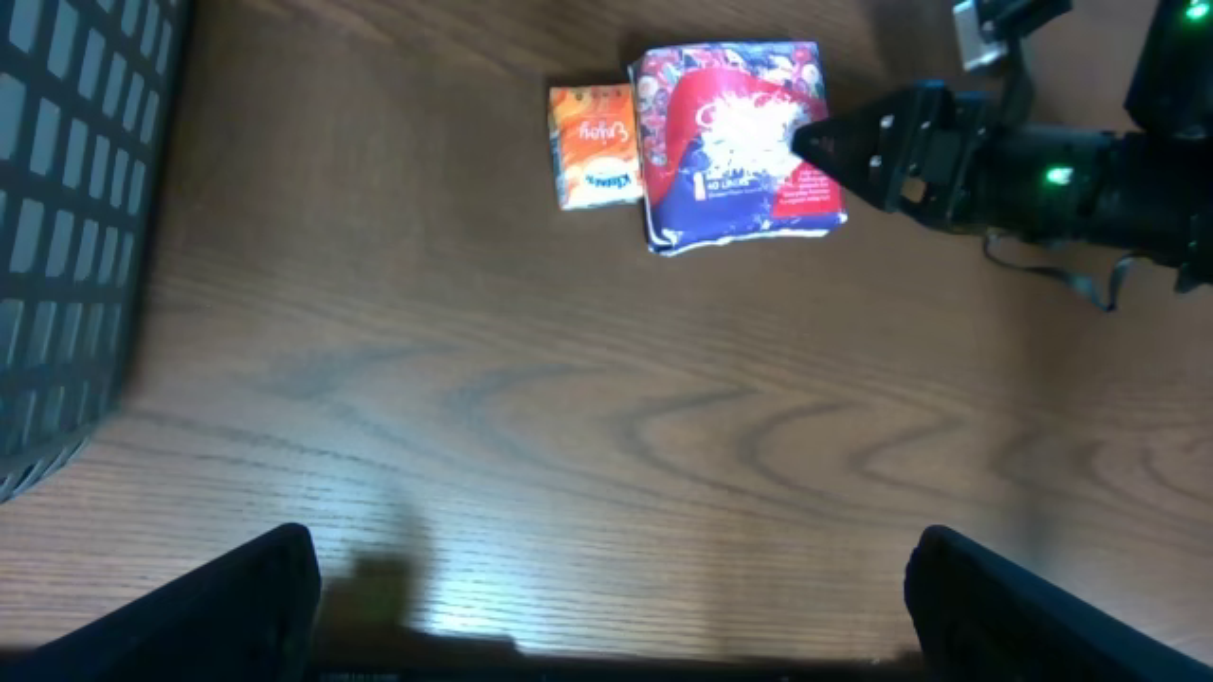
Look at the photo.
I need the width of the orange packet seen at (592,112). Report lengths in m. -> 0.054
